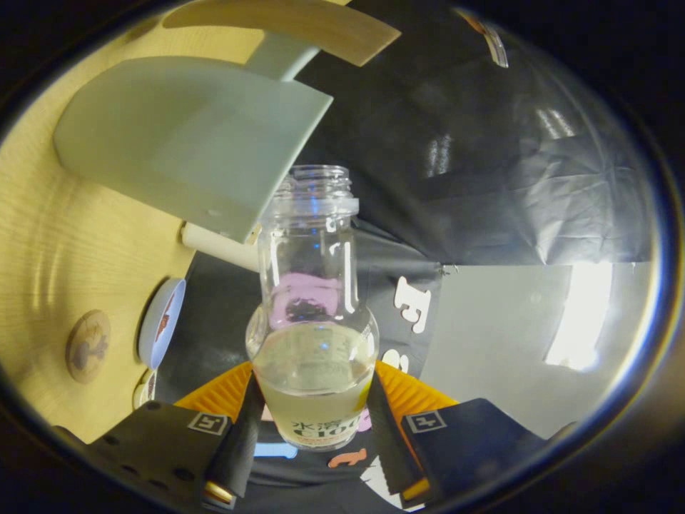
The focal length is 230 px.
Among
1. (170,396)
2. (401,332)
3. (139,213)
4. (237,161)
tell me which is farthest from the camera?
(401,332)

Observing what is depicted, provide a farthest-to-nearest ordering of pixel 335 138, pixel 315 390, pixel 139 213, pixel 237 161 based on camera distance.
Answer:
1. pixel 335 138
2. pixel 139 213
3. pixel 315 390
4. pixel 237 161

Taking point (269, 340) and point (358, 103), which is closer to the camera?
point (269, 340)

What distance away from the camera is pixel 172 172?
0.193 feet

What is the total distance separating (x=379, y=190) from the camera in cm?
112.1

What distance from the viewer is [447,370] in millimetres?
1460

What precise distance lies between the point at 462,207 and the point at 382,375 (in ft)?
3.763

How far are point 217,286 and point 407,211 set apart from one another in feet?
3.371

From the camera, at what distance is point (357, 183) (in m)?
1.110

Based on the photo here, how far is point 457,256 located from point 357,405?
5.716 ft

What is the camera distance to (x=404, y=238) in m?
1.583

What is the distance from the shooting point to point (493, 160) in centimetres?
66.0

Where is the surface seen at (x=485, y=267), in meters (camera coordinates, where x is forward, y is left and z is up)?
(1.633, -1.156, -0.081)

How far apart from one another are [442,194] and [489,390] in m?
1.538

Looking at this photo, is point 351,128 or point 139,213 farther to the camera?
point 351,128

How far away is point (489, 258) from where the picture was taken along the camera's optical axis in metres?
1.460

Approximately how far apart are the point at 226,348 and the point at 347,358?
0.810m

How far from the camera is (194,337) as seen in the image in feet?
2.131

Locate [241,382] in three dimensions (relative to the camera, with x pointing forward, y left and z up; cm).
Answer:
(9.7, 5.1, -7.5)

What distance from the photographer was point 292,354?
0.087m

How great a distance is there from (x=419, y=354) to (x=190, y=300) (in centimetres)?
138.6

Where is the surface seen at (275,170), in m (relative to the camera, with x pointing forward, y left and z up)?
(0.061, 0.019, 0.029)

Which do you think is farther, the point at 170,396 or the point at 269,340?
the point at 170,396
